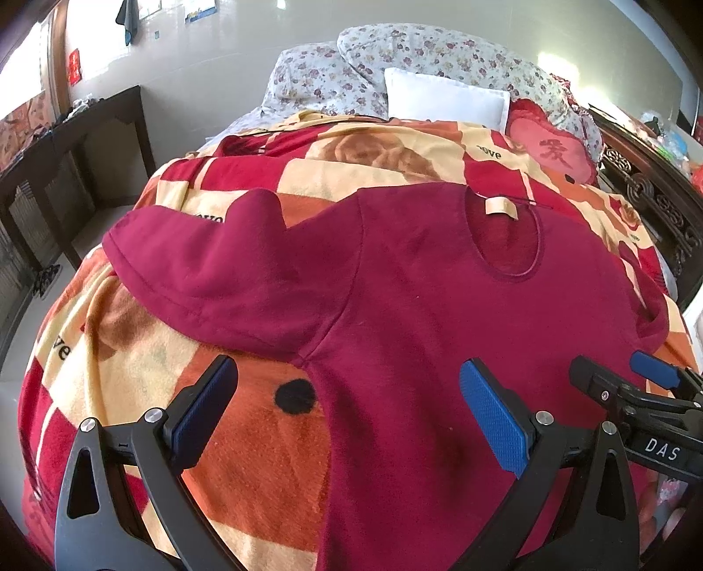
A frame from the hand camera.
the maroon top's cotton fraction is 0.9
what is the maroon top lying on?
it's lying on a patterned blanket spread over the bed.
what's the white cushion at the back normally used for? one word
resting
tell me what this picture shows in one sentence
a maroon long-sleeved top is spread out on a bed with a colorful blanket and pillows, with black and blue gripper jaws in the foreground.
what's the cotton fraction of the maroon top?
the maroon top's cotton fraction is 0.9.
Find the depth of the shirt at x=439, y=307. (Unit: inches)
The depth is 8.7 inches.
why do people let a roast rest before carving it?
resting helps the meat hold onto its juices when it's cut.
